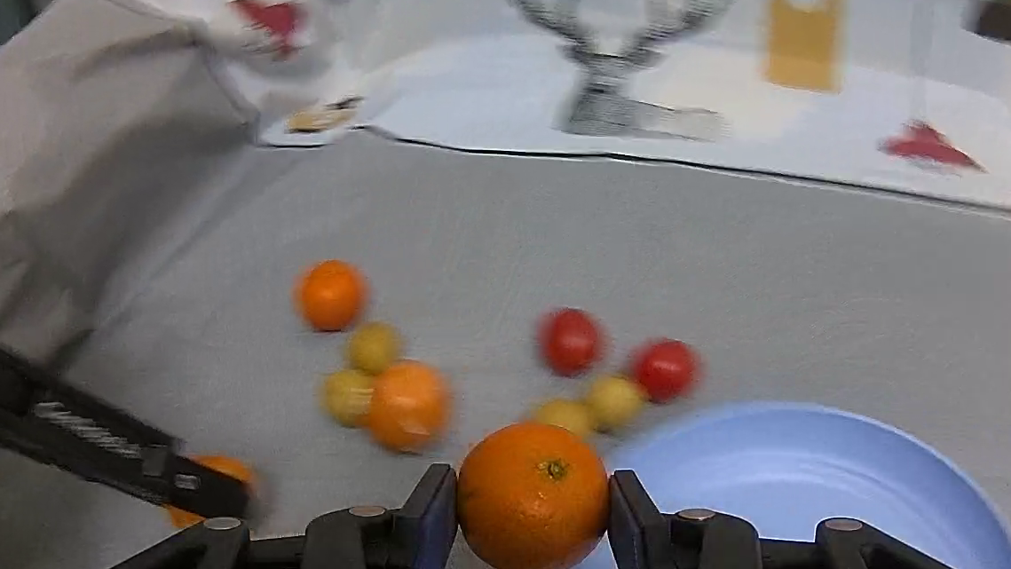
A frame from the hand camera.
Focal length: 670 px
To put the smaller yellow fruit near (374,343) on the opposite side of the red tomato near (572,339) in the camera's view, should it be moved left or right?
right

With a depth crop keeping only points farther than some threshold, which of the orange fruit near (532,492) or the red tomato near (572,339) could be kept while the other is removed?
the red tomato

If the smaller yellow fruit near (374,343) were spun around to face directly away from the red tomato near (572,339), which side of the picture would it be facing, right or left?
left

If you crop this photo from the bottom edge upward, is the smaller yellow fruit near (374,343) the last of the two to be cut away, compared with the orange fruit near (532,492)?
yes

